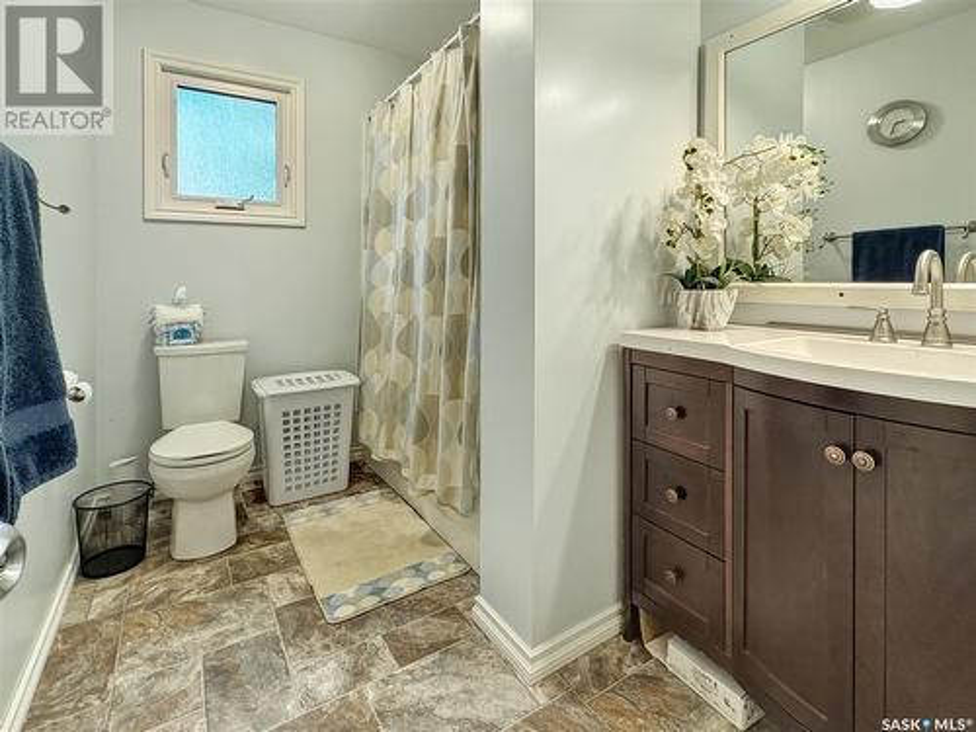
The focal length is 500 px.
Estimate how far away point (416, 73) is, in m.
1.680
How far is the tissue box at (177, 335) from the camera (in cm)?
231.6
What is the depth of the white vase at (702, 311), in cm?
146.5
